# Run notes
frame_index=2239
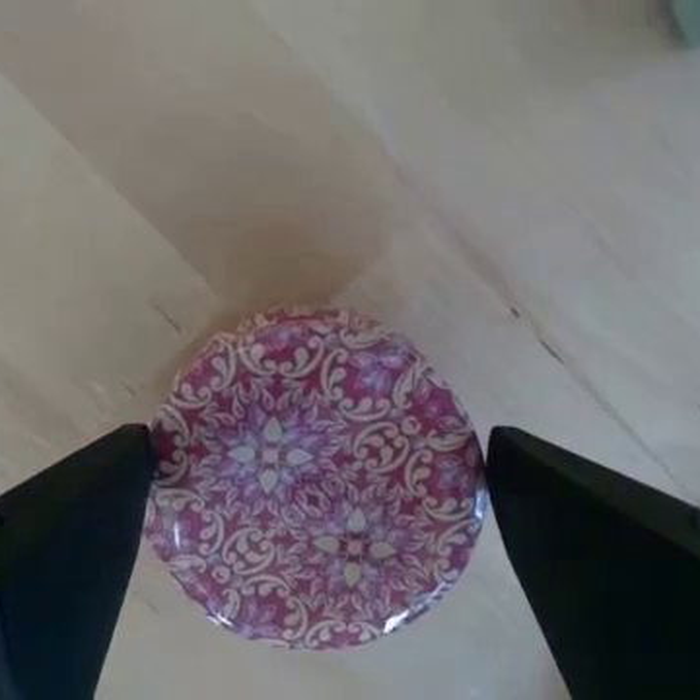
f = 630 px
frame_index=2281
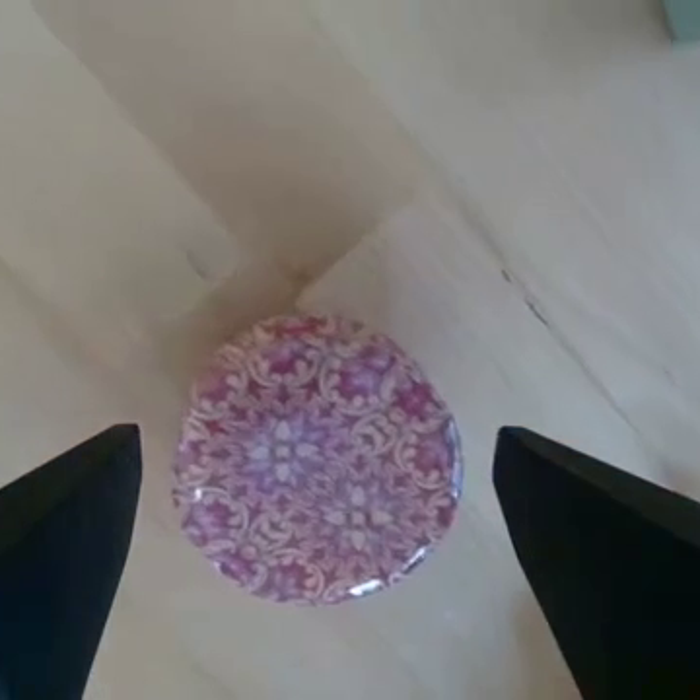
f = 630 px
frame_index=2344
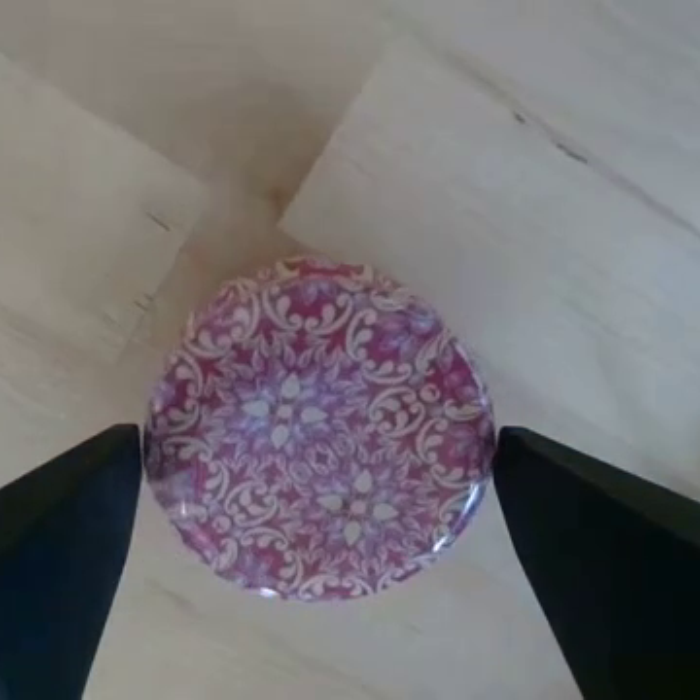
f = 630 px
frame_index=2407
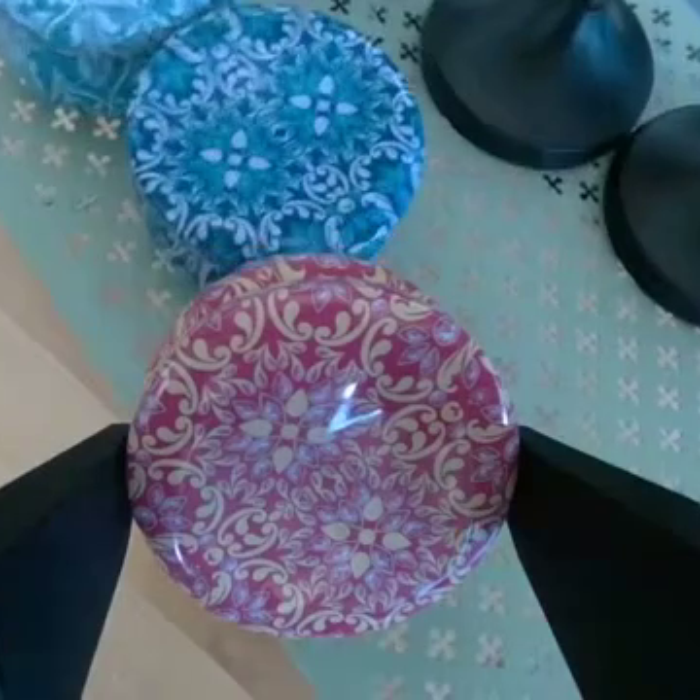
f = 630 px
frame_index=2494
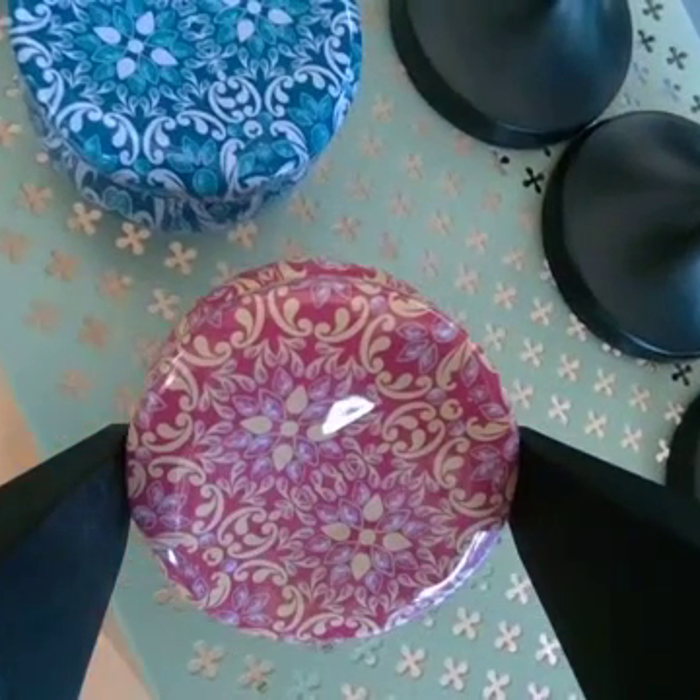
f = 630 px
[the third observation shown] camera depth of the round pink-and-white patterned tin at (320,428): 4 in.
